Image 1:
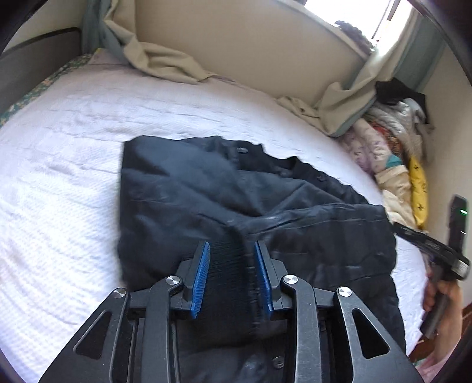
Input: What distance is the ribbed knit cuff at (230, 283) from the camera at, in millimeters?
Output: Roughly 135 millimetres
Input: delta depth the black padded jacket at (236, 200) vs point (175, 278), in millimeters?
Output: Roughly 145 millimetres
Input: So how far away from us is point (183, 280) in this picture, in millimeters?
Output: Roughly 78 millimetres
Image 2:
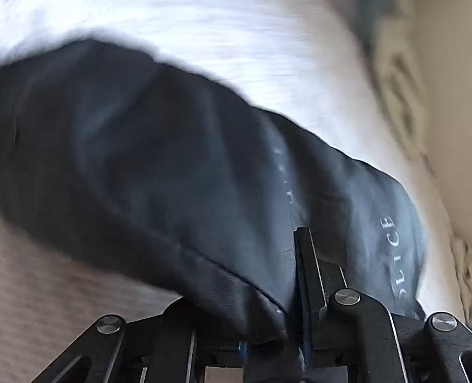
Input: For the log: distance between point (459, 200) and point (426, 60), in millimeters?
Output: Roughly 461 millimetres
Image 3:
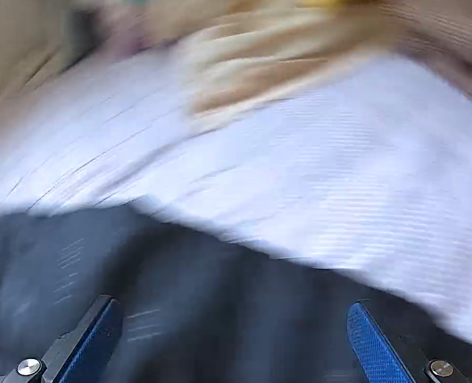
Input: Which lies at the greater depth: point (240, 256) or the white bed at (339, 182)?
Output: The white bed at (339, 182)
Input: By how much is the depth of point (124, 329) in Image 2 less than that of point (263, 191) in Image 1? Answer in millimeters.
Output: 188 millimetres
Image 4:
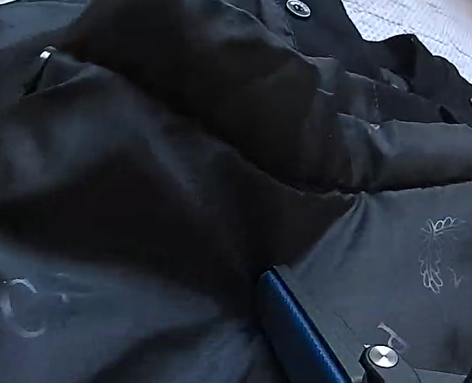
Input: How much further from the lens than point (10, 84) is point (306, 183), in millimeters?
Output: Roughly 33 millimetres
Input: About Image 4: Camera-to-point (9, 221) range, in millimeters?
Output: Roughly 84 millimetres
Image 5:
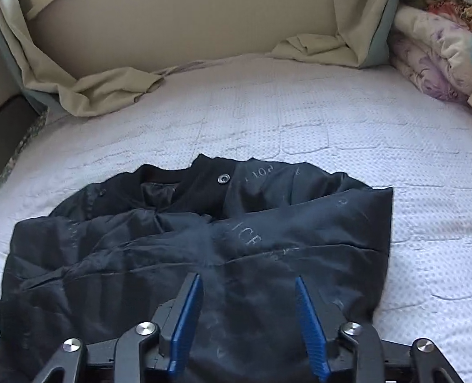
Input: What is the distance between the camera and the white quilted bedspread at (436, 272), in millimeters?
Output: Roughly 188 millimetres
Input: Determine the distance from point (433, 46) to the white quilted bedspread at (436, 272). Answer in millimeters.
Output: Roughly 467 millimetres
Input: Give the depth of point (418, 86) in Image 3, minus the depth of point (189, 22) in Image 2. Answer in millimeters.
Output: 60 millimetres
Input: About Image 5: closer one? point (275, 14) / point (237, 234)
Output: Point (237, 234)
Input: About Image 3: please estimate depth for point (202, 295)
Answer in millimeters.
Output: Roughly 221 millimetres
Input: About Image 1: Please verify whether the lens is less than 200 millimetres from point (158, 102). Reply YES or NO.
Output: NO
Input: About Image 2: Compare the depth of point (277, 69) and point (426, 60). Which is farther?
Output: Point (426, 60)
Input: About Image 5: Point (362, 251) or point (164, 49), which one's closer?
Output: Point (362, 251)
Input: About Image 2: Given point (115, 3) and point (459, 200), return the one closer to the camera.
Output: Point (115, 3)
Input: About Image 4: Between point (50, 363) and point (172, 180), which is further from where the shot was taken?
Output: Point (172, 180)
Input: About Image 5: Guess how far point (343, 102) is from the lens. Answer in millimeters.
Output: Roughly 440 millimetres
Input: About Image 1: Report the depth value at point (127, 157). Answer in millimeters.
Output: Roughly 182 millimetres
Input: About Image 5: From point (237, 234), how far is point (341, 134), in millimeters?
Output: Roughly 264 millimetres
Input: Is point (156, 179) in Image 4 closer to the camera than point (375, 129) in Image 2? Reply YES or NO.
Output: YES
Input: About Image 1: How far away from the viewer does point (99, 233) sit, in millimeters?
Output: Roughly 171 millimetres
